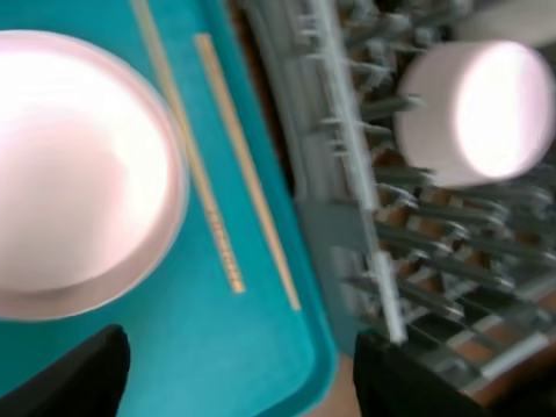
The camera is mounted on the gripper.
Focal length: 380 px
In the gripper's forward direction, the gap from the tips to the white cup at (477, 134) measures 7.4 in.
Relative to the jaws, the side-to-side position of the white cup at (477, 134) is 6.5 in right.
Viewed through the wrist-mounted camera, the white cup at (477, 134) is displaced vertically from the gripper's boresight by 0.2 in up.
